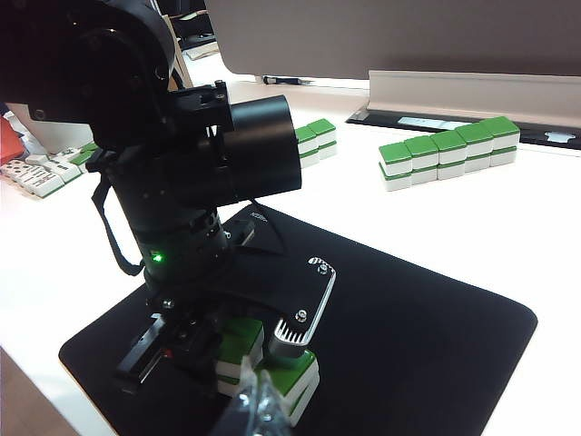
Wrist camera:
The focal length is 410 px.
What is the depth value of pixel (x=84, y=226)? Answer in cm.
61.6 cm
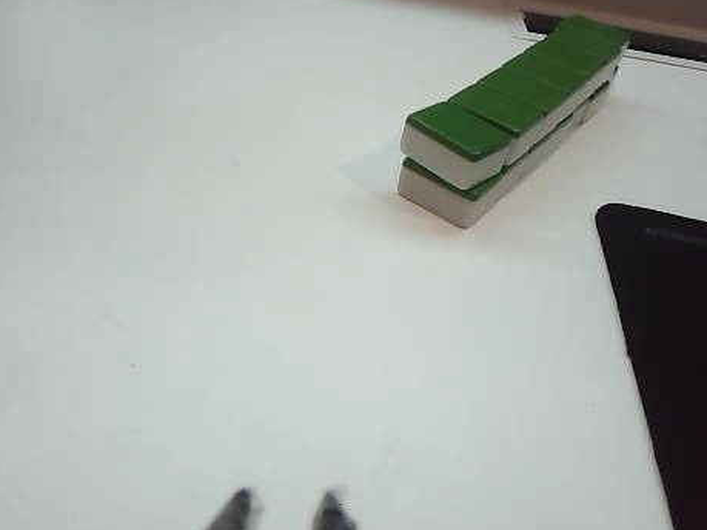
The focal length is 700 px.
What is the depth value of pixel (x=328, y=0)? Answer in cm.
56.5 cm
